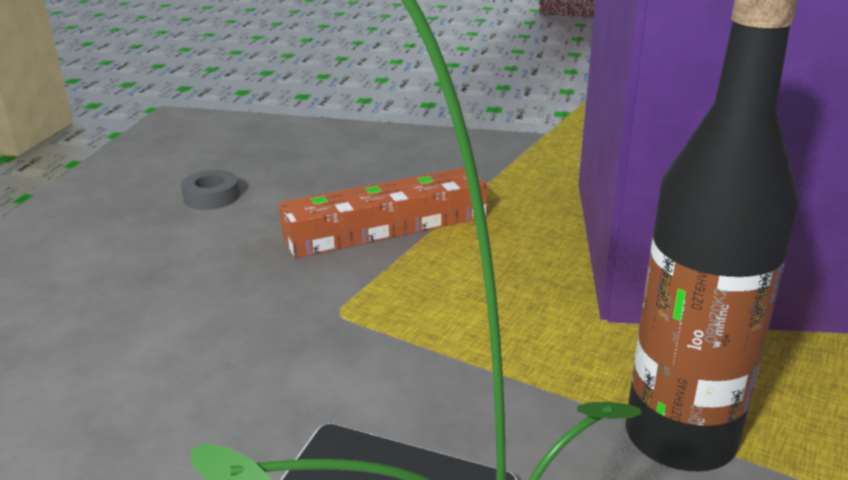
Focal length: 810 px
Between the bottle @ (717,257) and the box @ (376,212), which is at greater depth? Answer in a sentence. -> When the bottle @ (717,257) and the box @ (376,212) are compared by camera distance, the farther is the box.
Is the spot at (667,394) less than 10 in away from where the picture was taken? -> no
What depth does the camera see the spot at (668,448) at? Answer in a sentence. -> The z-distance from the camera to the spot at (668,448) is 20.7 in.
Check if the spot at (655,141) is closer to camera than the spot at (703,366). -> no
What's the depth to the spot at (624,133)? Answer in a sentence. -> The distance from the camera to the spot at (624,133) is 23.5 in.
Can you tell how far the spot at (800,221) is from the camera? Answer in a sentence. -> The distance from the camera to the spot at (800,221) is 24.2 in.
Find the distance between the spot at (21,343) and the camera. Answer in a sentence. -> The distance between the lens and the spot at (21,343) is 25.9 in.
